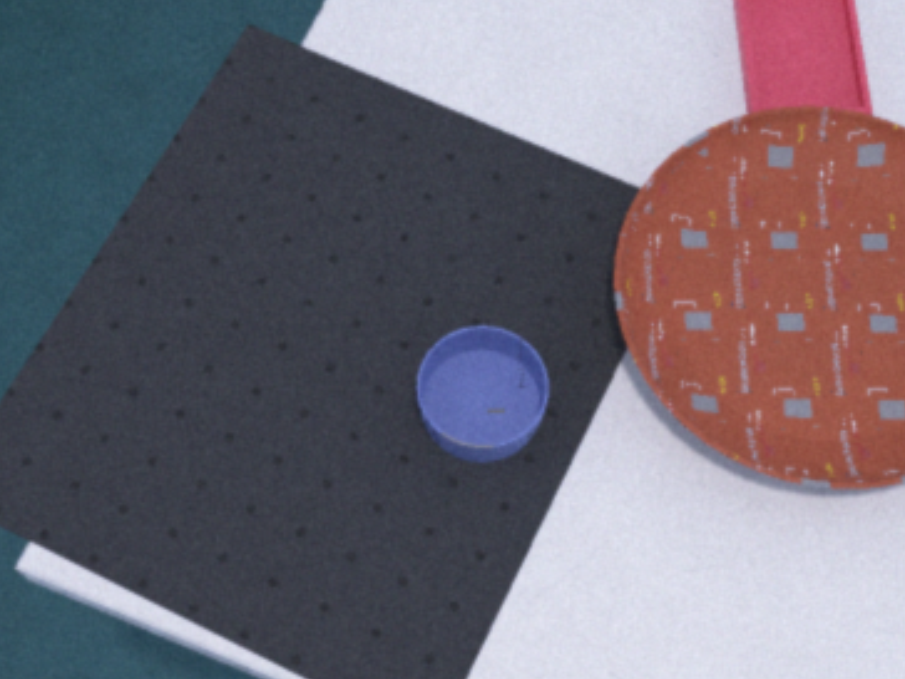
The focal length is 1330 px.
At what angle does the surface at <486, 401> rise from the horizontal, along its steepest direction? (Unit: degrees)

0°.

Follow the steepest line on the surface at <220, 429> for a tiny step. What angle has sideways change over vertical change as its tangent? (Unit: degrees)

90°.

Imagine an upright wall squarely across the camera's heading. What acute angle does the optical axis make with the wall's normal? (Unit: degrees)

65°.

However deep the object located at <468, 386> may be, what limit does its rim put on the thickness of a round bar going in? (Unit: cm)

6.7 cm.

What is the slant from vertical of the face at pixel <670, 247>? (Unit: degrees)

66°.

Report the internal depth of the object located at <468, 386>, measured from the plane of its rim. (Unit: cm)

2.5 cm.

